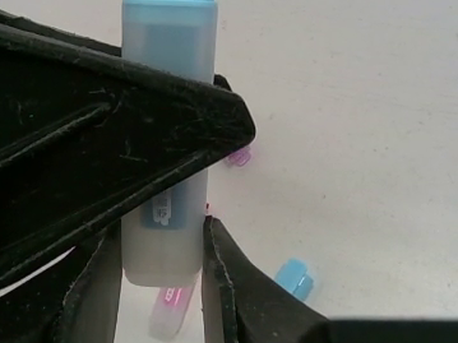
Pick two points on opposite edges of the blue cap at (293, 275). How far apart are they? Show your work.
Real size ≈ 2.5 cm
Endpoints: (281, 267), (312, 289)
Size in pixels = √((312 - 281)² + (289 - 267)²) = 38 px
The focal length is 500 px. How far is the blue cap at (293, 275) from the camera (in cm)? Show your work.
Distance = focal length × real size / size in pixels = 500 × 2.5 / 38 = 32.9 cm
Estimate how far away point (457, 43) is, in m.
0.388
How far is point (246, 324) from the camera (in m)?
0.075
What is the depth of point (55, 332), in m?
0.075
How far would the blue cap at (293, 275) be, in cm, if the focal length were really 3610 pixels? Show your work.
Distance = focal length × real size / size in pixels = 3610 × 2.5 / 38 = 237.5 cm
